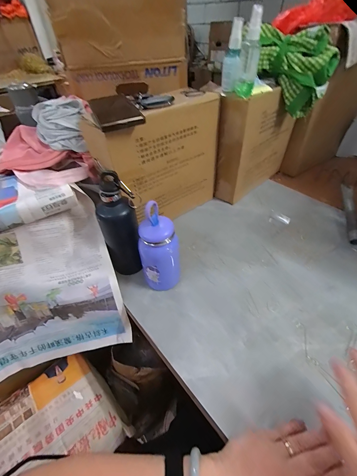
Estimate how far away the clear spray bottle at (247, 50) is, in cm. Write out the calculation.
Edges: (258, 4), (243, 98)
Actual size ≈ 19.3 cm
Size in pixels = √((258 − 243)² + (98 − 4)²) = 95 px
Focal length ≈ 230 px
Distance = focal length × actual size ÷ size in pixels = 230 × 19.3 ÷ 95 = 46.7 cm
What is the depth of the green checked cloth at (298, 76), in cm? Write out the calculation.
Edges: (299, 31), (298, 118)
Actual size ≈ 20.4 cm
Size in pixels = √((299 − 298)² + (118 − 31)²) = 87 px
Distance = focal length × actual size ÷ size in pixels = 230 × 20.4 ÷ 87 = 53.9 cm
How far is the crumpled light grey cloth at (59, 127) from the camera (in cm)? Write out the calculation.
Edges: (62, 96), (62, 150)
Actual size ≈ 12.0 cm
Size in pixels = 150 − 96 = 54 px
Distance = focal length × actual size ÷ size in pixels = 230 × 12.0 ÷ 54 = 51.1 cm
